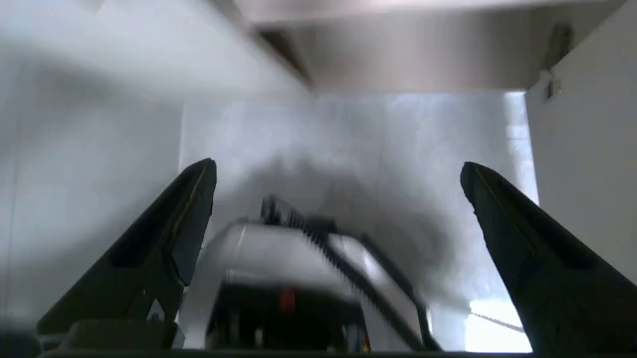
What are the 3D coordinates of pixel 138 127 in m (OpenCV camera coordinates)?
(-0.423, -0.118, 0.765)

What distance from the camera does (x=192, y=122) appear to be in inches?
35.36

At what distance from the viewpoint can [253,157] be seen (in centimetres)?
84.3

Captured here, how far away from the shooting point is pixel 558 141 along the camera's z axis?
458 mm

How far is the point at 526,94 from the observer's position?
22.16 inches

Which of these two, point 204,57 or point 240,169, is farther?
point 240,169

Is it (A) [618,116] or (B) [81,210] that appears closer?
(A) [618,116]

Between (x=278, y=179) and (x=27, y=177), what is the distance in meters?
0.485

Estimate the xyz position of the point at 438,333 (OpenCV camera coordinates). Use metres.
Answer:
(0.259, 0.336, 0.696)

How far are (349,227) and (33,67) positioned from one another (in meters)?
0.642

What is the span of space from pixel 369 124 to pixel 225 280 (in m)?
0.454

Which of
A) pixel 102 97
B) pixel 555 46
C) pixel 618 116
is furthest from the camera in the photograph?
pixel 102 97

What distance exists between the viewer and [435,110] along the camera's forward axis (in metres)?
0.714

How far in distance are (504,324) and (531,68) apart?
0.498 m

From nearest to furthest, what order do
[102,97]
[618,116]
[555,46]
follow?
[618,116] < [555,46] < [102,97]

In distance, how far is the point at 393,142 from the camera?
0.738 meters

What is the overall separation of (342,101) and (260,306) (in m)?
0.482

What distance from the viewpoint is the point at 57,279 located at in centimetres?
63.7

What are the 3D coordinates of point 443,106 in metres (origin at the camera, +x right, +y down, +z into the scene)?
(0.274, -0.154, 0.710)

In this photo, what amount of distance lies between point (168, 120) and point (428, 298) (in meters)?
0.763

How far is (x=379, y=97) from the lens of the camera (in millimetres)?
748

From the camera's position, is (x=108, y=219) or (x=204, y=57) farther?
(x=108, y=219)

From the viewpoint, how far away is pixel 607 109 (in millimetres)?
340
